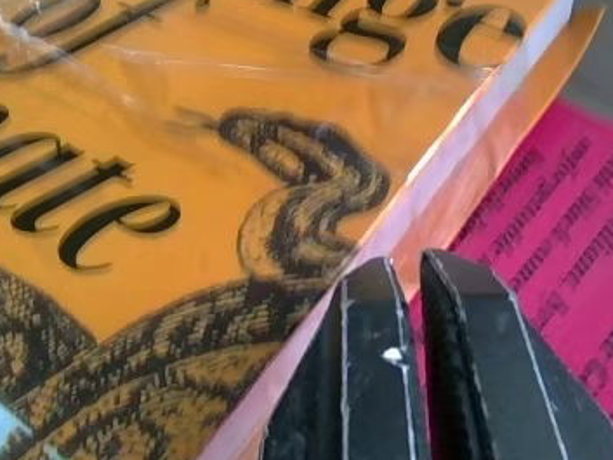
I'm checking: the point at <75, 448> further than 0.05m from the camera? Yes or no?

Yes

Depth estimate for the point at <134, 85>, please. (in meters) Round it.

0.14m

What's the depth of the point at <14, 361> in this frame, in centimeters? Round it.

11cm

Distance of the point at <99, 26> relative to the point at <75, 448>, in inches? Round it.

4in

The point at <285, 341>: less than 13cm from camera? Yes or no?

Yes

